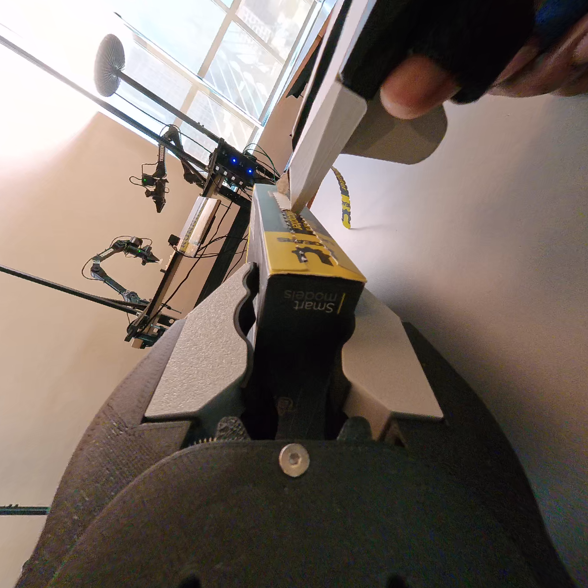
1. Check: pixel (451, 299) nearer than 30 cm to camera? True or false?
true
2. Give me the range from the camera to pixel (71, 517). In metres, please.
Close to 0.046 m.
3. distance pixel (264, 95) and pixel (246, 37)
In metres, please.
Just about 0.523 m.
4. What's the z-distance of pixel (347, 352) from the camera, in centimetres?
About 7.9 cm.
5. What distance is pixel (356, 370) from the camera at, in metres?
Looks like 0.074 m.
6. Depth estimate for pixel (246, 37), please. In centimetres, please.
Roughly 247.3 cm.
